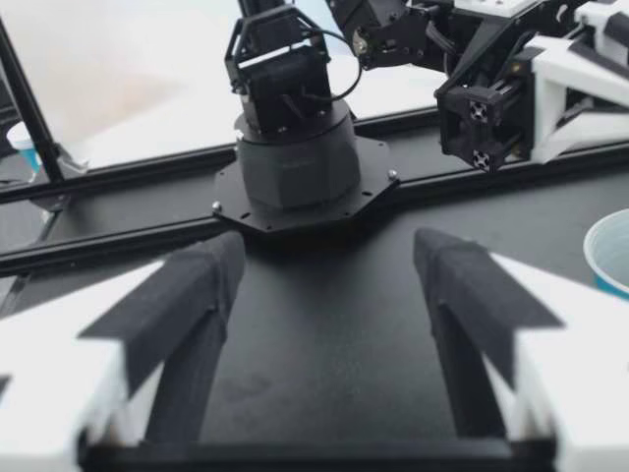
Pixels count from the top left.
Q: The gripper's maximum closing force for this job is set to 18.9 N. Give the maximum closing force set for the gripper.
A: The maximum closing force is set to 18.9 N.
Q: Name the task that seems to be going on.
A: Possibly reaching for a cup on a table.
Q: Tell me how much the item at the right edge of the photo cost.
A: I can't tell its price from the photo.
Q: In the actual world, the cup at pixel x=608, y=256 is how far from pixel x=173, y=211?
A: About 48.0 cm apart.
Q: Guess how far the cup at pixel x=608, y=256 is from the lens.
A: Approximately 41.4 cm.
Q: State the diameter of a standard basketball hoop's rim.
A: A standard basketball rim is 18 inches (about 46 cm) in diameter.
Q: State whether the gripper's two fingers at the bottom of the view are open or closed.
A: The two fingers are open, with a gap between them.
